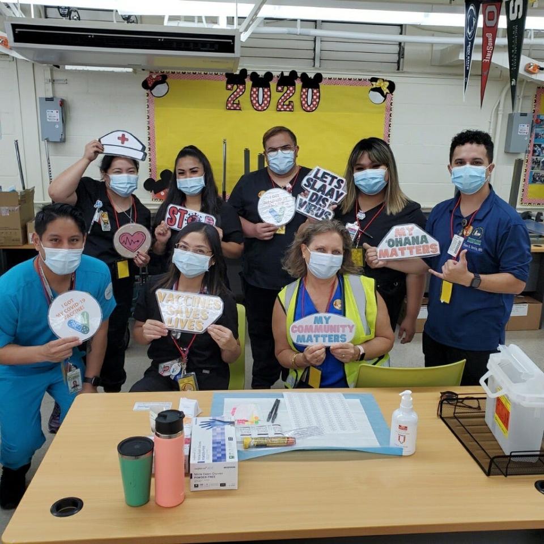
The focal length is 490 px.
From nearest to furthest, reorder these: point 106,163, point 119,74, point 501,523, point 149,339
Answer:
point 501,523 < point 149,339 < point 106,163 < point 119,74

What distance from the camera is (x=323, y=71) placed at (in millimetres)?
5359

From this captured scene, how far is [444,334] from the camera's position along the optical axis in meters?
2.45

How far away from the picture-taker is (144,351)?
4375mm

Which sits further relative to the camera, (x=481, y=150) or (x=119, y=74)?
(x=119, y=74)

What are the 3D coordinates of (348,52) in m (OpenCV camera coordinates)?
(0.85, -2.43, 5.42)

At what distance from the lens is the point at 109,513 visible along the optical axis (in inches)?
49.6

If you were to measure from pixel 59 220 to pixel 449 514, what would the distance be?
1.87m

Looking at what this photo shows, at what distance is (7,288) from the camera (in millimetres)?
2121

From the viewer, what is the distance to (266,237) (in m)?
3.00

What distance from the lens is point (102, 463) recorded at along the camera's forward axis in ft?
4.76

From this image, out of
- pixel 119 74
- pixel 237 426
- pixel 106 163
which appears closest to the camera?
pixel 237 426

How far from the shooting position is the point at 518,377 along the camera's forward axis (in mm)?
1508

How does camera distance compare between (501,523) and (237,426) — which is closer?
(501,523)

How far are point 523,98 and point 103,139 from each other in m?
4.93

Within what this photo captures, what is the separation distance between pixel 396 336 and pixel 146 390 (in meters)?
3.22

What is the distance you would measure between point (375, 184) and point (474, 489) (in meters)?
1.78

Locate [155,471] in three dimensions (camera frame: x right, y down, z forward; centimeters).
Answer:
(-30, 52, 126)

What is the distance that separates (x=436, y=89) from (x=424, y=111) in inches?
10.8

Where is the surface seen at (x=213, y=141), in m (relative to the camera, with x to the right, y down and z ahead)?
(-0.64, -1.42, 5.35)

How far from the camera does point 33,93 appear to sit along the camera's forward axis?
16.8 feet

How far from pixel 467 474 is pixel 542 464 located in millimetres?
242

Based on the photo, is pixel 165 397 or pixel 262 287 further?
pixel 262 287
